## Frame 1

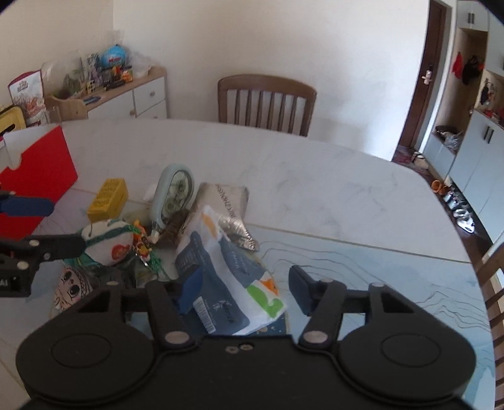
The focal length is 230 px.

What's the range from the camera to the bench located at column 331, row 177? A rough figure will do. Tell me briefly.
Around 38 cm.

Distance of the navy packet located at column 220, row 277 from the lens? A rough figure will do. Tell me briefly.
Roughly 18 cm from the viewpoint.

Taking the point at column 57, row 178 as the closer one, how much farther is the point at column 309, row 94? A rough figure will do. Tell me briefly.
The gap is 62 cm.

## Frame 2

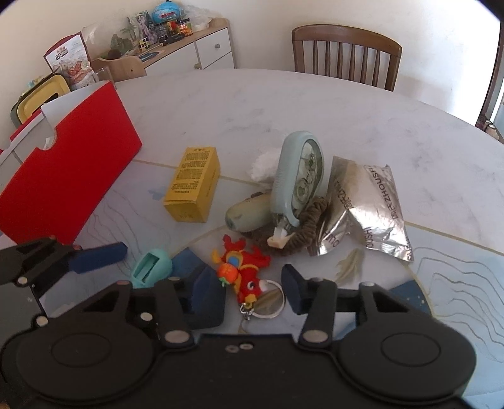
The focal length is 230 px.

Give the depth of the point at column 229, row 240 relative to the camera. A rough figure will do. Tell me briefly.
Its depth is about 18 cm.

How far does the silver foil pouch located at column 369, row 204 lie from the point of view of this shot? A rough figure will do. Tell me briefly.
It's roughly 15 cm from the lens.

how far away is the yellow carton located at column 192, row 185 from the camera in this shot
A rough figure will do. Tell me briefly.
The depth is 19 cm.

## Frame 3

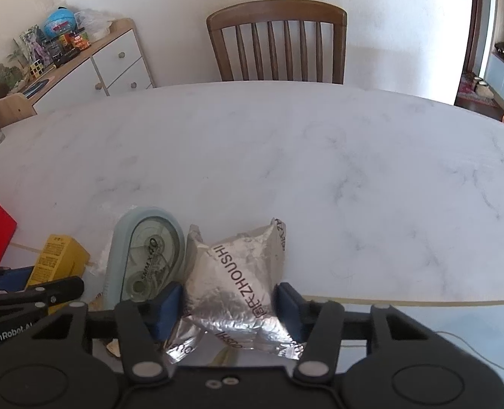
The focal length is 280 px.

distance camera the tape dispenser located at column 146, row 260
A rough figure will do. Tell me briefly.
About 16 cm from the camera.

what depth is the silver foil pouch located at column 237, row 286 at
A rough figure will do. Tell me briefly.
It's 13 cm away.

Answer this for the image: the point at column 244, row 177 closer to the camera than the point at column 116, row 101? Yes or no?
yes

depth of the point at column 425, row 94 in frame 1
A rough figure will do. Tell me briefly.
Close to 190 cm.

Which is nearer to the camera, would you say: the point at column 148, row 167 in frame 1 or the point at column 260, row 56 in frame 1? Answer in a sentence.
The point at column 148, row 167 in frame 1 is nearer the lens.

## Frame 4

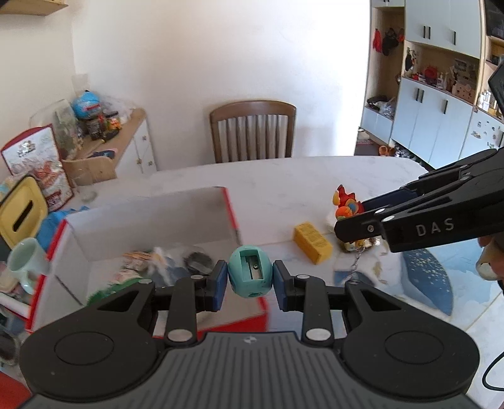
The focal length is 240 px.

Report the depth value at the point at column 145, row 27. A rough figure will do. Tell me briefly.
It's roughly 78 cm from the lens.

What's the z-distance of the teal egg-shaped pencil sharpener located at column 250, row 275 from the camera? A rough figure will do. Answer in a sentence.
The teal egg-shaped pencil sharpener located at column 250, row 275 sits about 14 cm away.

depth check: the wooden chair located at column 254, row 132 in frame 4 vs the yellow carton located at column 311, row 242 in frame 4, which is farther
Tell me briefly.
Probably the wooden chair.

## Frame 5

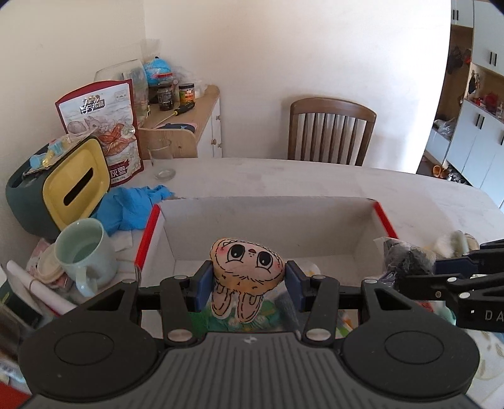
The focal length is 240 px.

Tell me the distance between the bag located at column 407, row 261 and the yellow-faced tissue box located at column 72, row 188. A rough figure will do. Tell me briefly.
About 46 cm apart.

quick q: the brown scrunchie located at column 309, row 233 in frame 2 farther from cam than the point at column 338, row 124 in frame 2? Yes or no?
no

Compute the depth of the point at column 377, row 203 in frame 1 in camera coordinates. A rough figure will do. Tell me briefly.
It's roughly 34 cm from the lens.

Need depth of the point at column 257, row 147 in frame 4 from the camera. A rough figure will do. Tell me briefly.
126 cm.

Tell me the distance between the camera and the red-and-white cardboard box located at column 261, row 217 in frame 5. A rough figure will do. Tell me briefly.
About 29 cm.

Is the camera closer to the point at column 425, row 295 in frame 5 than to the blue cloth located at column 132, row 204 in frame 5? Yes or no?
yes

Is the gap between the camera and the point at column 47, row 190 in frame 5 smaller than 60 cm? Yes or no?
yes

